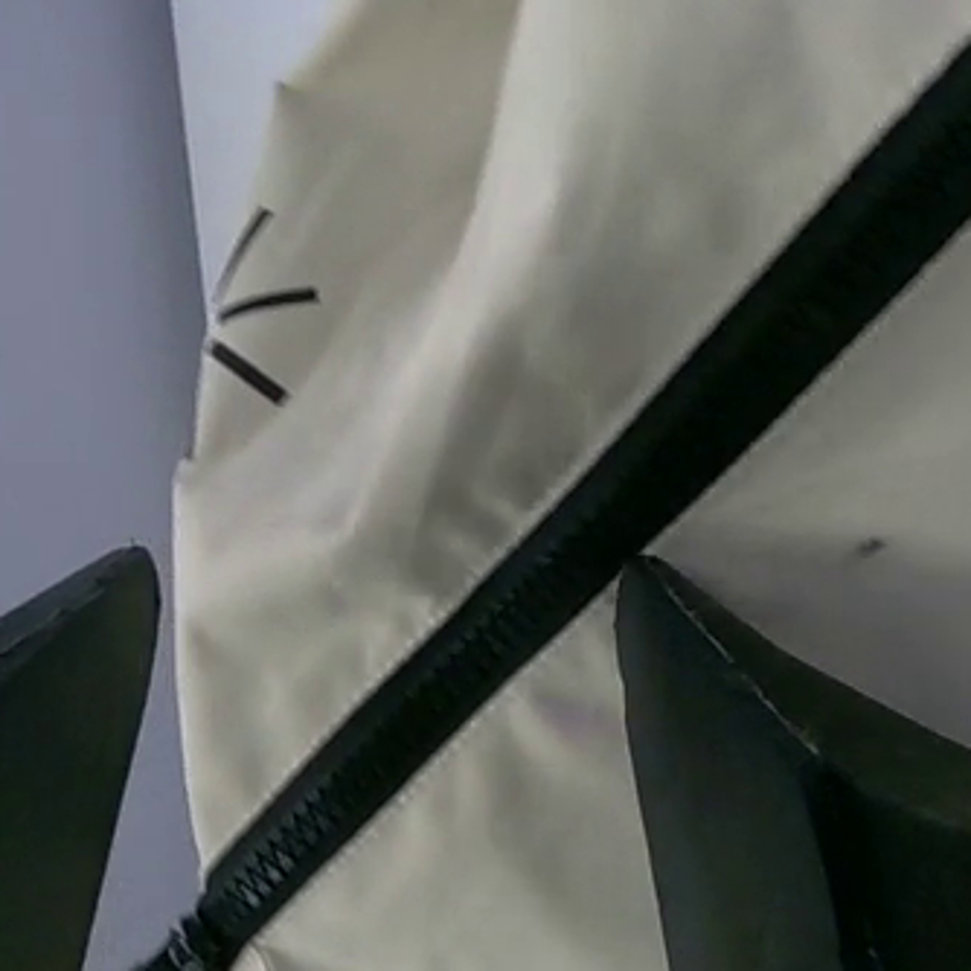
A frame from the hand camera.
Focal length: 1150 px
* **end effector advance needed to reach the zipper at <687, 449>:** 0.8 cm
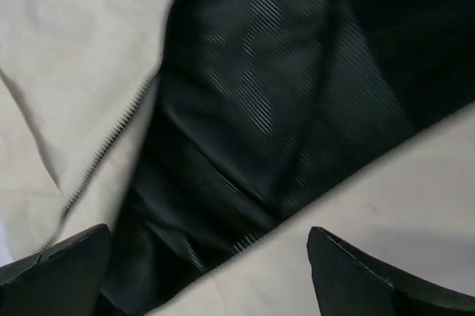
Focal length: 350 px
* **end effector advance needed to reach the beige fabric at <73, 56>:** 21.7 cm
